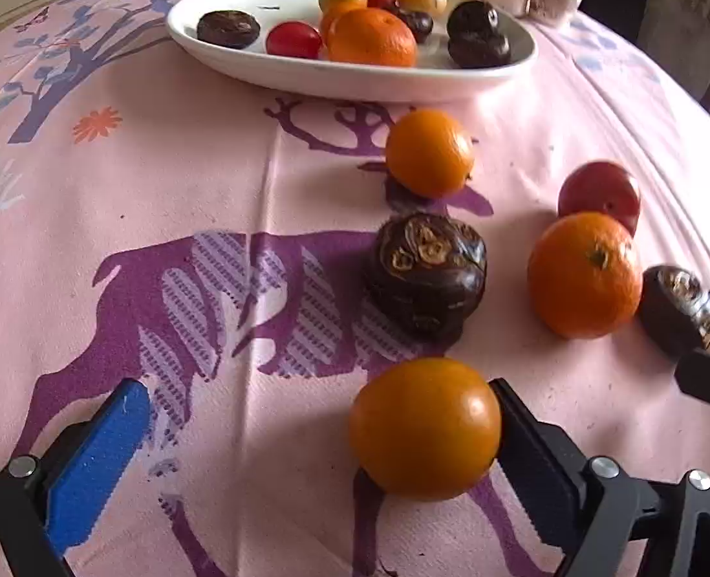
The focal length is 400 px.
Point (x=46, y=312): more than 2 inches from the lens or not?
A) No
B) Yes
-> B
How far is point (x=58, y=427) located from the table located at (x=189, y=171)?
A) 1.2 inches
B) 4.7 inches
C) 2.3 inches
D) 9.5 inches
-> B
Does the camera see the small orange located at (x=425, y=427) from a shorter distance than the table located at (x=189, y=171)?
A) Yes
B) No
-> A
the depth at point (x=352, y=18)?
A) 6.5 inches
B) 3.8 inches
-> A
Tell which is farther away: point (x=216, y=558) or point (x=405, y=304).
A) point (x=216, y=558)
B) point (x=405, y=304)
-> B
What's the 3D distance the small orange located at (x=425, y=427) to point (x=26, y=394)?
A) 1.7 inches
B) 5.0 inches
C) 3.0 inches
-> B
